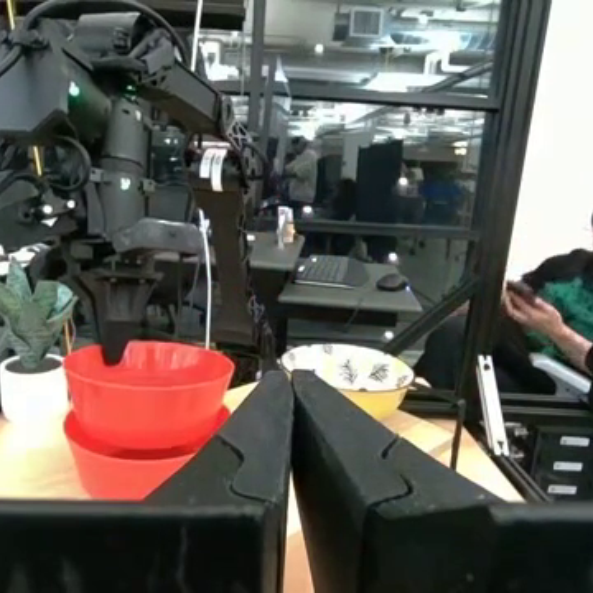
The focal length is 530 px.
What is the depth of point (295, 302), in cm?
140.0
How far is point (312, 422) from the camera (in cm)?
8.2
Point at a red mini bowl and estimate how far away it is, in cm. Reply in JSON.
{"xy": [147, 402], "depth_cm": 34.2}
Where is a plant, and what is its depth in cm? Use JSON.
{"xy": [33, 312], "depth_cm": 78.9}
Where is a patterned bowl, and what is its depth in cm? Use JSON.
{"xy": [363, 371], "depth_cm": 53.4}
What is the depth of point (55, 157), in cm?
39.8
